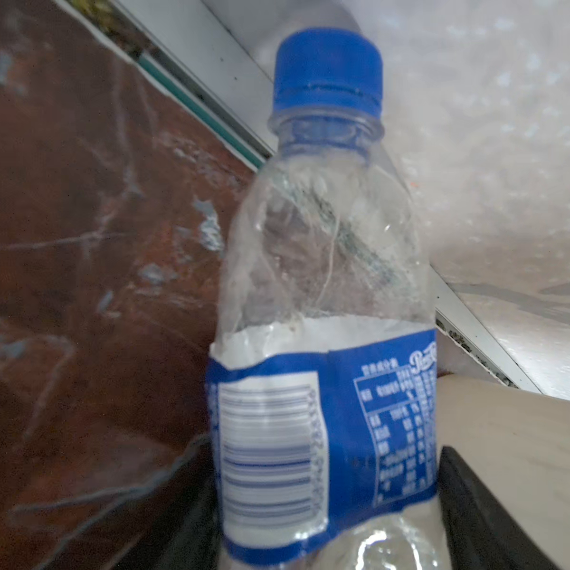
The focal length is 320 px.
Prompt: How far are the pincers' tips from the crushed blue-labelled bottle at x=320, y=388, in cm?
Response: 3.9

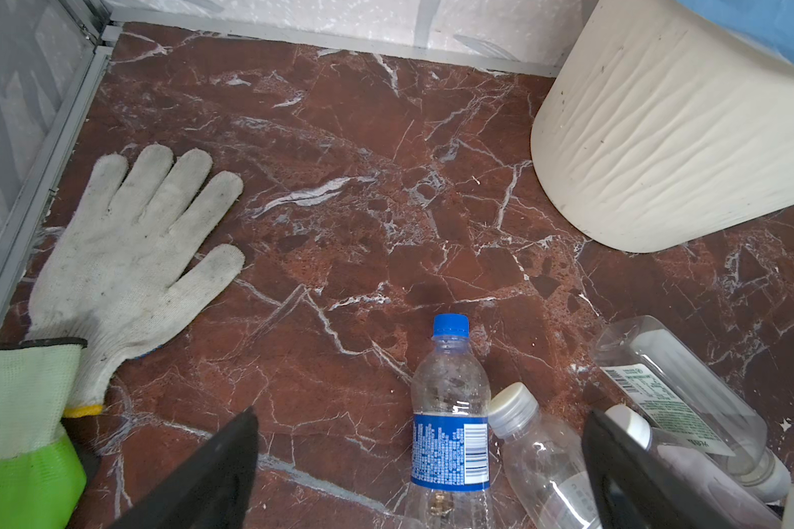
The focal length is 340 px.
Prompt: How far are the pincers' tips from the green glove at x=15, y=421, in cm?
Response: 30.6

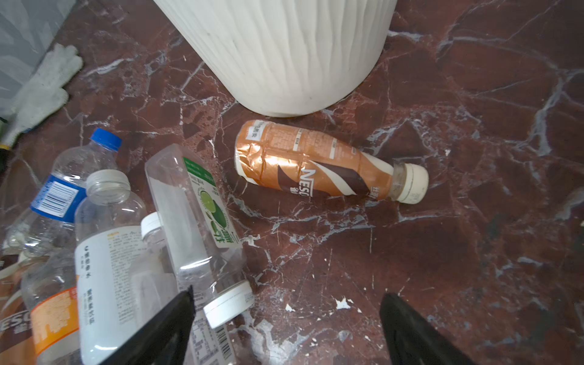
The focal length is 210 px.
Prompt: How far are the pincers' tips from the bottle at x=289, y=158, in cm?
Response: 10.4

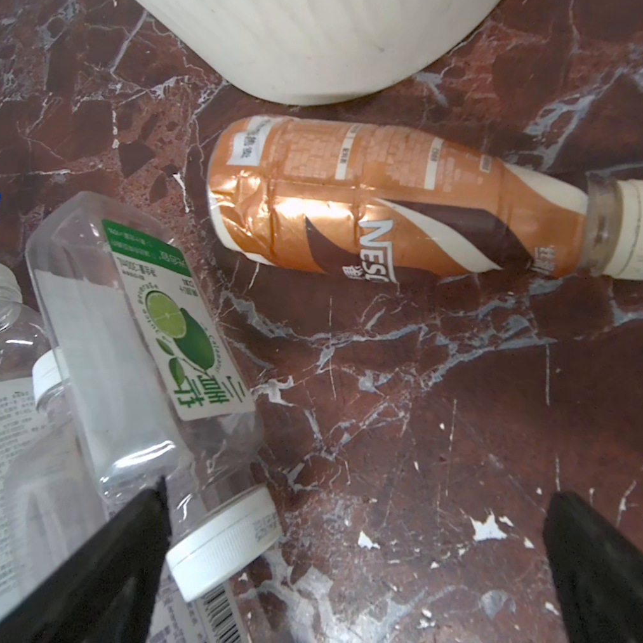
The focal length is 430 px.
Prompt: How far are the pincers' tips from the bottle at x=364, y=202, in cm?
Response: 8.8

